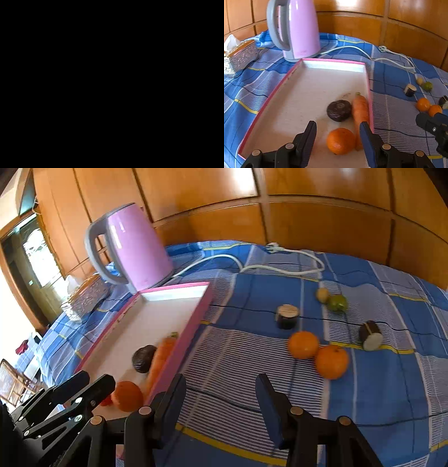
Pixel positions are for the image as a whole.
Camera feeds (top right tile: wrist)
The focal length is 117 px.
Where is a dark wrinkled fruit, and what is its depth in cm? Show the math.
Location: (339, 110)
Endpoints: (326, 110), (351, 110)
Size in pixels = 351 - 326 = 25 px
Actual size ≈ 4.2 cm
Distance from the camera = focal length * actual size / size in pixels = 117 * 4.2 / 25 = 19.7 cm
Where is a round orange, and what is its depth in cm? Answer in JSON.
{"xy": [340, 140], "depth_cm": 13.9}
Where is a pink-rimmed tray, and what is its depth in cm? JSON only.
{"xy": [366, 82], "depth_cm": 24.6}
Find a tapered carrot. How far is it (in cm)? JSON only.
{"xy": [360, 109], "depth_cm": 18.7}
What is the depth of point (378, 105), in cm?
23.6
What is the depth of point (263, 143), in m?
0.153
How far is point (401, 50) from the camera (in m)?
0.470
